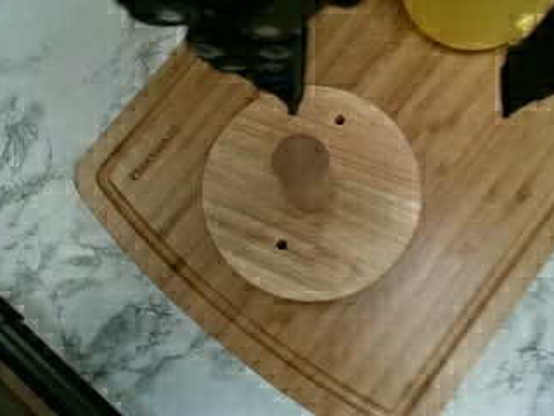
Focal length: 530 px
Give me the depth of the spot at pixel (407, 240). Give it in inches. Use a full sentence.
From the viewpoint of this photo, the spot at pixel (407, 240) is 13.0 inches away.
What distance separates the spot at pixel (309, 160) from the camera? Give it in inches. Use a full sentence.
The spot at pixel (309, 160) appears at a camera distance of 10.9 inches.
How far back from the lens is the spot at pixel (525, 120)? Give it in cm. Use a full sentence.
The distance from the camera to the spot at pixel (525, 120) is 36.0 centimetres.
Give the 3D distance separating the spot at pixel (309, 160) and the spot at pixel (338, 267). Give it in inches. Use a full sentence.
The distance of the spot at pixel (309, 160) from the spot at pixel (338, 267) is about 3.3 inches.
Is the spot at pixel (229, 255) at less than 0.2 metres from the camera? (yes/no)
No
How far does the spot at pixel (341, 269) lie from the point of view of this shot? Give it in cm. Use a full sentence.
The range from the camera to the spot at pixel (341, 269) is 33.1 centimetres.
